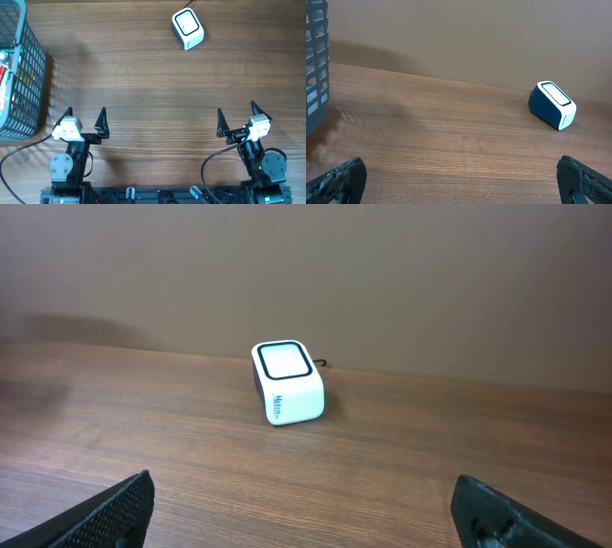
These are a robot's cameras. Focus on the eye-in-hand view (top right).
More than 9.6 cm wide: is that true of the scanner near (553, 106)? yes
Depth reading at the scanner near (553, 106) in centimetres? 46.7
